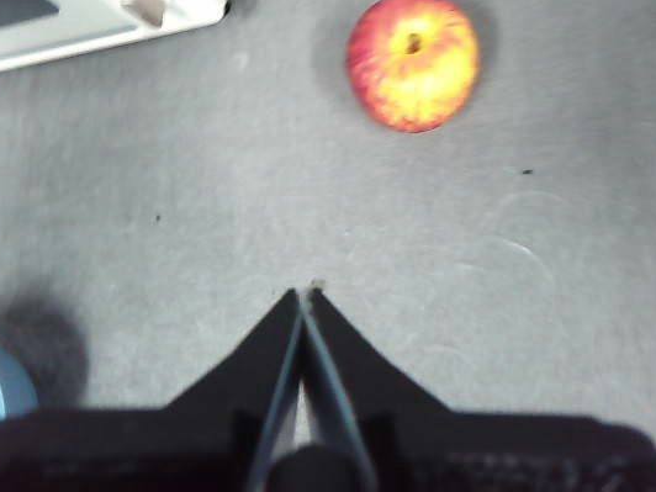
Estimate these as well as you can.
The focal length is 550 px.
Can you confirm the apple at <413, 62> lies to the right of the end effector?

yes

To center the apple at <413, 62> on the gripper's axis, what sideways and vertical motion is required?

right by 0.058 m; up by 0.031 m

